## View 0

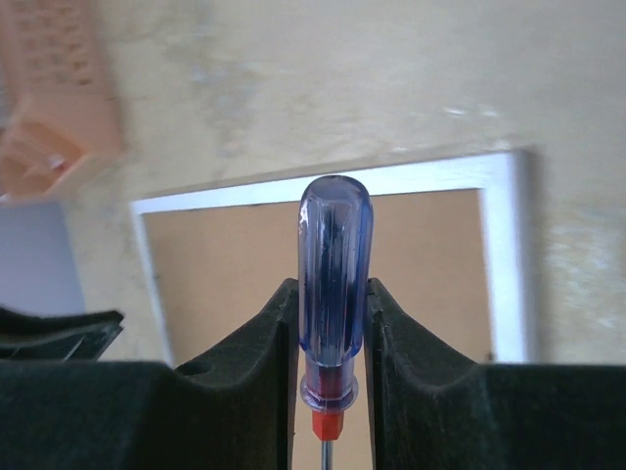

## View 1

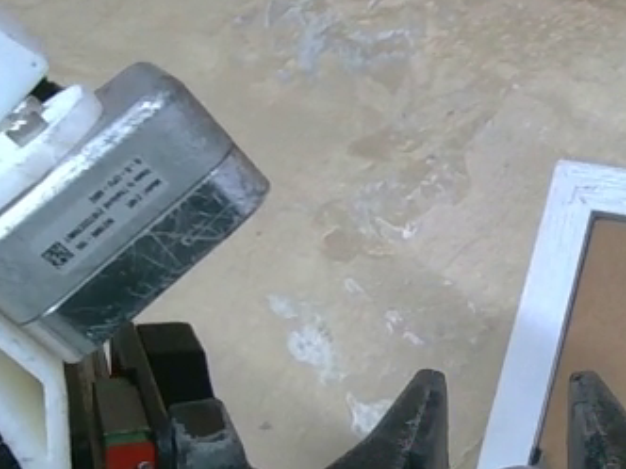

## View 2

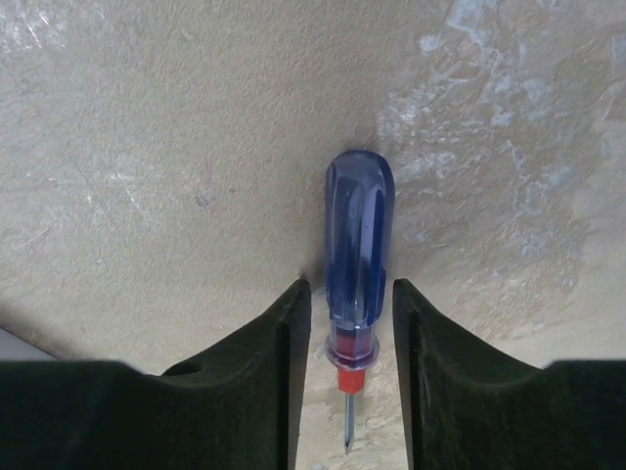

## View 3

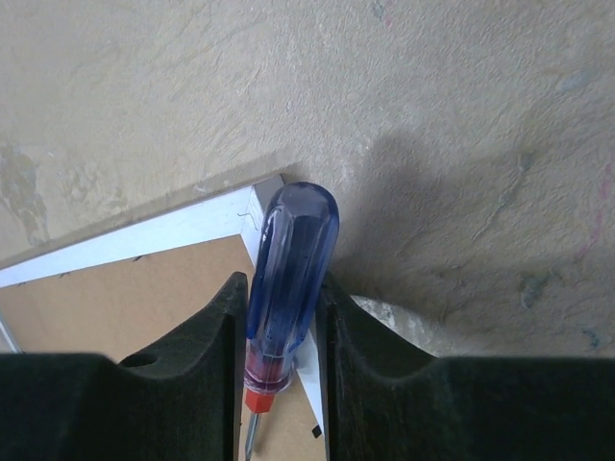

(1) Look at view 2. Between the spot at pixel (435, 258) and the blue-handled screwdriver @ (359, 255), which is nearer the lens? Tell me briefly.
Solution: Closer: the blue-handled screwdriver @ (359, 255)
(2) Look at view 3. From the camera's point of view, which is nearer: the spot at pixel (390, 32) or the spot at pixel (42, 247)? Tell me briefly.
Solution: Closer: the spot at pixel (390, 32)
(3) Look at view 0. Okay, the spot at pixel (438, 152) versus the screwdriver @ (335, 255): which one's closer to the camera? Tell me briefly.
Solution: The screwdriver @ (335, 255) is nearer.
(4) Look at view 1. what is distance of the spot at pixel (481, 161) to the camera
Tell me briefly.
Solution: Looks like 277 millimetres.
